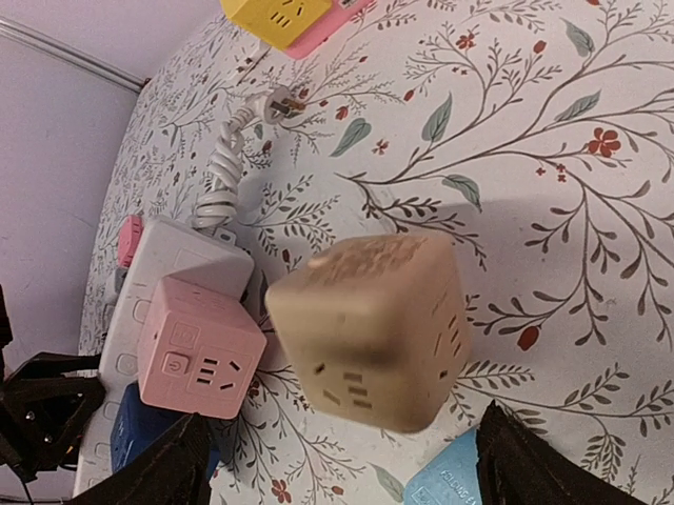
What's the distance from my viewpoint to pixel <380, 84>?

approximately 21.9 cm

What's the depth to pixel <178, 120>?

approximately 44.8 cm

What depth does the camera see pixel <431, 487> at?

approximately 12.6 cm

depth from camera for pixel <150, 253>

approximately 20.0 cm

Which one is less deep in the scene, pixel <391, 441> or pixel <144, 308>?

pixel <391, 441>

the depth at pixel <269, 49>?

approximately 33.2 cm

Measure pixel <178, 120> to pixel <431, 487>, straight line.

approximately 50.3 cm

